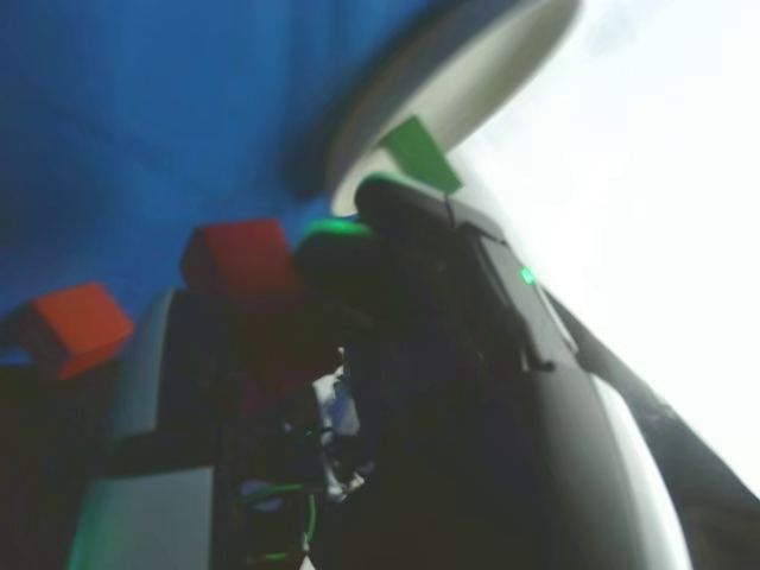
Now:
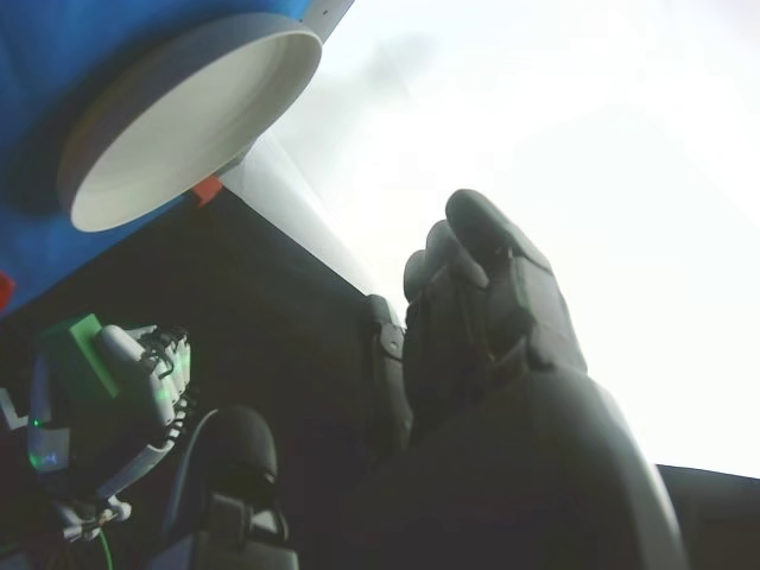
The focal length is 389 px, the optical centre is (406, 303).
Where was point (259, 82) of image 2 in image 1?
[497, 43]
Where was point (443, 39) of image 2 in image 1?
out of view
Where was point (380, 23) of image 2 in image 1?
out of view
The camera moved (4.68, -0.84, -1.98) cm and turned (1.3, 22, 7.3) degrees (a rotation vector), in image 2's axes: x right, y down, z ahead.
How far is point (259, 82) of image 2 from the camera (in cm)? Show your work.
Match in image 1: (497, 43)
Lens distortion: small
Corrected for the turn = (497, 43) rotated by (-1.3, -22, -7.3) degrees = (313, 56)
Disparity in x = 313 - 259 = 54 px
Pixels from centre = 313 - 406 = -93 px
Depth = (focal length * move right - pixels from centre * move ahead) / disparity = (389 * 4.68 - (-93) * (-1.98)) / 54 = (1820.52 - 184.14) / 54 = 1636.38 / 54 = 30.3 cm
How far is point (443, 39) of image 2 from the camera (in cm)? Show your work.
Match in image 1: out of view, so can't triangulate
Estimated depth ≈ 34.9 cm
